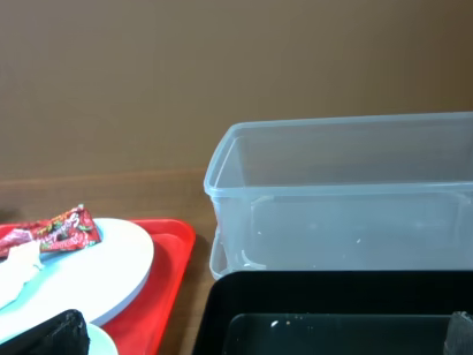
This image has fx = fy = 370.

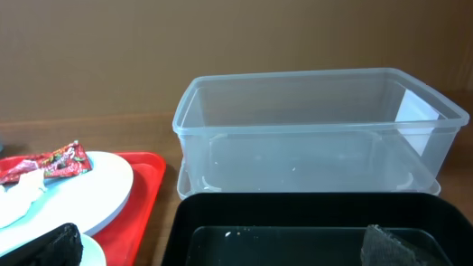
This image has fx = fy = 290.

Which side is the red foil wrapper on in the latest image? left
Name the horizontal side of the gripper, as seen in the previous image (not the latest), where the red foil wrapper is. left
